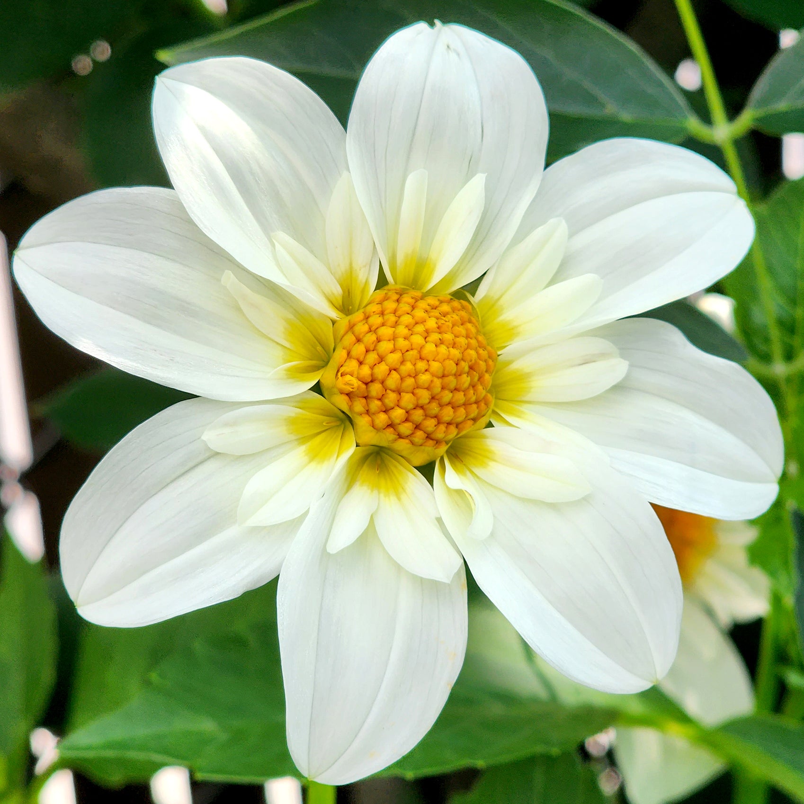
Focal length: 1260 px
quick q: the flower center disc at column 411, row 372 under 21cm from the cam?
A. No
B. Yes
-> B. Yes
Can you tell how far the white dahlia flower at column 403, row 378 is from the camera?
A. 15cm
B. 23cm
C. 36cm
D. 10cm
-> A. 15cm
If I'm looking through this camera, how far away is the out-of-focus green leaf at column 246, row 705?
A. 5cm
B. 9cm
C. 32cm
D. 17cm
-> D. 17cm
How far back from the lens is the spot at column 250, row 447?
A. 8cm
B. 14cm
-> B. 14cm
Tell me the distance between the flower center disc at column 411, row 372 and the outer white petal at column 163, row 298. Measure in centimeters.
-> 3cm
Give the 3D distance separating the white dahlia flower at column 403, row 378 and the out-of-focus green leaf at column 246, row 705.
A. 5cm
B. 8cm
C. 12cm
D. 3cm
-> A. 5cm
